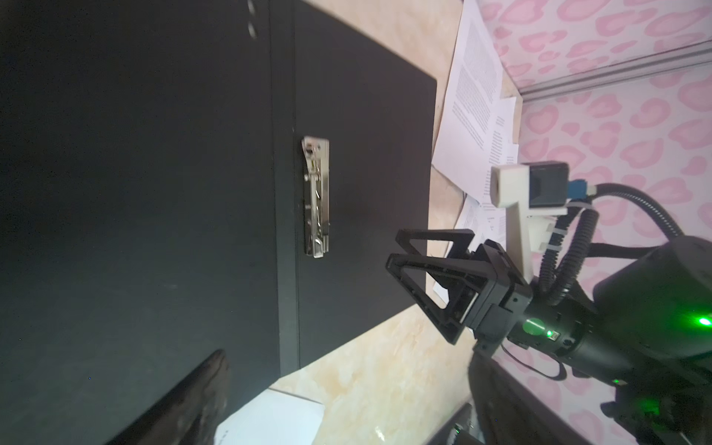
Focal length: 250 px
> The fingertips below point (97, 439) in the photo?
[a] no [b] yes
a
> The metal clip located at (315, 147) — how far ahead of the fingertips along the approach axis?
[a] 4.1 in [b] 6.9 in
b
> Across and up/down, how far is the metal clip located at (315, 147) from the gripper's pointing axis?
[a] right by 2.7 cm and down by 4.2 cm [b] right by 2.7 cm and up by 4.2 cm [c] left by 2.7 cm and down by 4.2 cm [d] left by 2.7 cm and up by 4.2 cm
d
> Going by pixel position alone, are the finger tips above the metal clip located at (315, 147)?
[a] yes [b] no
b
